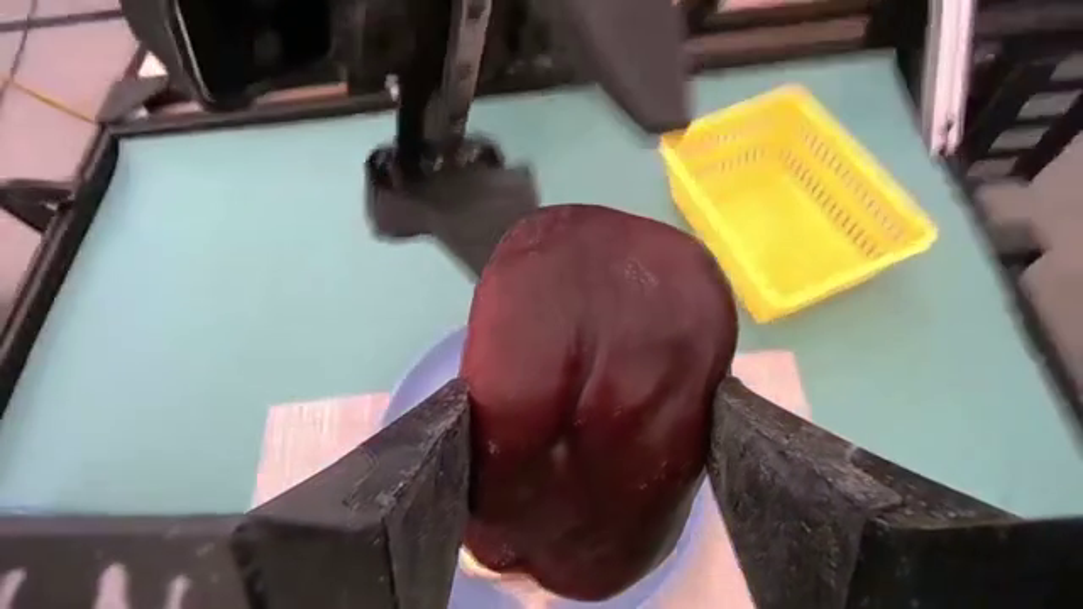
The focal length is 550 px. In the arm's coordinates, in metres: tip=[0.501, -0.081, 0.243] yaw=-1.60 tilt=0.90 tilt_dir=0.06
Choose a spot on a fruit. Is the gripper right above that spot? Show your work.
Fruit: pixel (603, 329)
Going straight down, the gripper lands at: (596, 405)
Error right in the picture ≈ 0.002 m
Error up in the picture ≈ 0.003 m
Picture right, in the arm's axes = (cos(yaw), sin(yaw)) = (cos(-1.60), sin(-1.60)) = (-0.029, -1.000)
Picture up, in the arm's axes = (-sin(yaw), cos(yaw)) = (1.000, -0.029)
Move = error right · picture right + error up · picture up = 0.002 · (-0.029, -1.000) + 0.003 · (1.000, -0.029) = (0.003, -0.002) m
Goal = tip + move = (0.501, -0.081) + (0.003, -0.002) = (0.504, -0.083) m
Length of the move = √(0.003² + (-0.002)²) = 0.004 m
Lined up (within 0.02 m)? 0.004 < 0.02, so yes
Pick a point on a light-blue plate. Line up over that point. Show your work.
Light-blue plate: pixel (415, 381)
Going straight down, the gripper lands at: (596, 405)
Error right in the picture ≈ -0.118 m
Error up in the picture ≈ 0.102 m
Picture right, in the arm's axes = (cos(yaw), sin(yaw)) = (cos(-1.60), sin(-1.60)) = (-0.029, -1.000)
Picture up, in the arm's axes = (-sin(yaw), cos(yaw)) = (1.000, -0.029)
Move = error right · picture right + error up · picture up = -0.118 · (-0.029, -1.000) + 0.102 · (1.000, -0.029) = (0.105, 0.115) m
Goal = tip + move = (0.501, -0.081) + (0.105, 0.115) = (0.606, 0.034) m
Length of the move = √(0.105² + 0.115²) = 0.156 m
Lined up before the move (within 0.02 m)? 0.156 ≥ 0.02, so no
